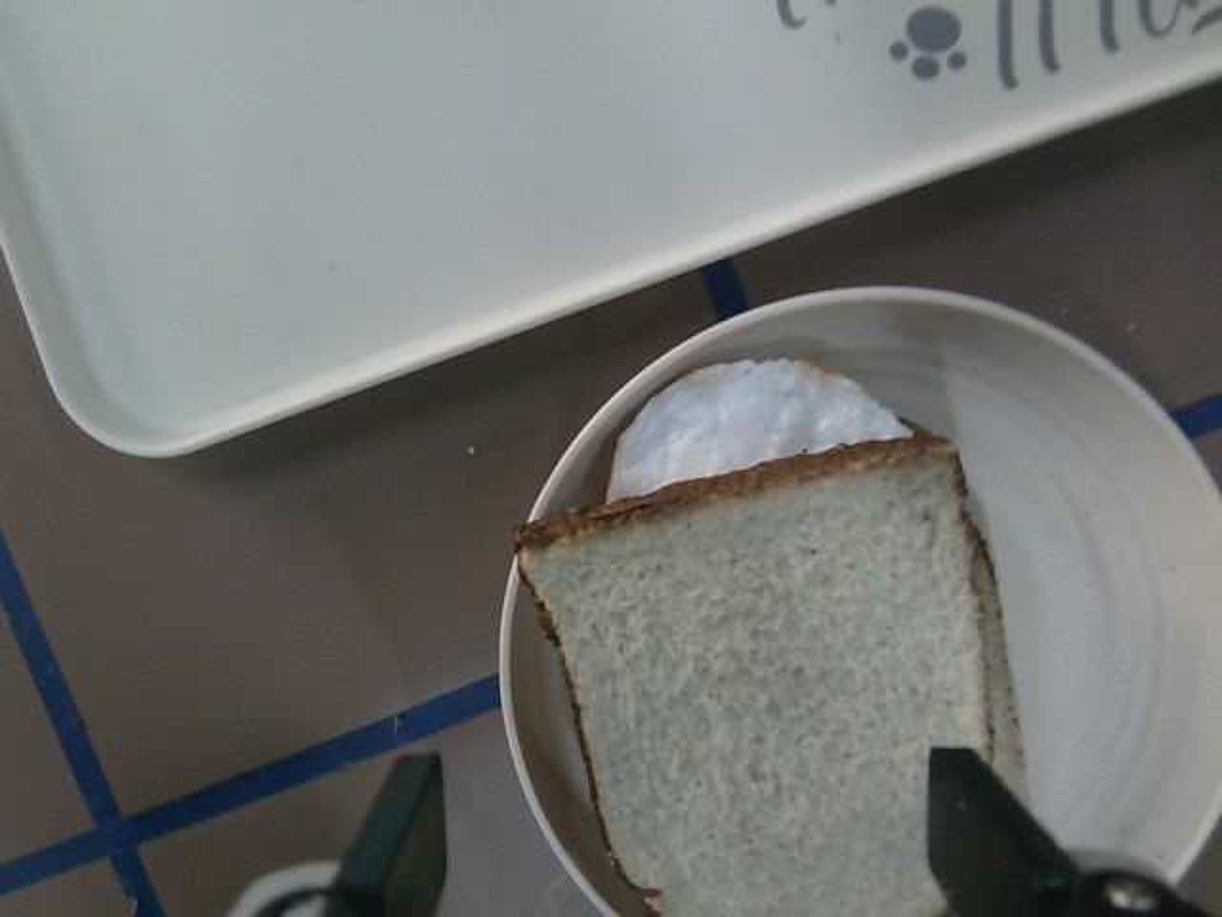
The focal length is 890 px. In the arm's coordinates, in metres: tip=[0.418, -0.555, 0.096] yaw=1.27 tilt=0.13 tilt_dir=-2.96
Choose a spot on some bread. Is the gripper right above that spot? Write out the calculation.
Bread: at (783, 669)
Going straight down, the gripper lands at: (678, 690)
Gap right in the image: about 0.026 m
Gap up in the image: about 0.005 m
Image right, in the arm's axes = (cos(yaw), sin(yaw)) = (cos(1.27), sin(1.27)) = (0.296, 0.955)
Image up, in the arm's axes = (-sin(yaw), cos(yaw)) = (-0.955, 0.296)
Move = gap right * image right + gap up * image up = 0.026 * (0.296, 0.955) + 0.005 * (-0.955, 0.296) = (0.003, 0.026) m
Target = tip + move = (0.418, -0.555) + (0.003, 0.026) = (0.421, -0.529) m
Length of the move = sqrt(0.003^2 + 0.026^2) = 0.026 m
Lined up (within 0.02 m)? 0.026 >= 0.02, so no
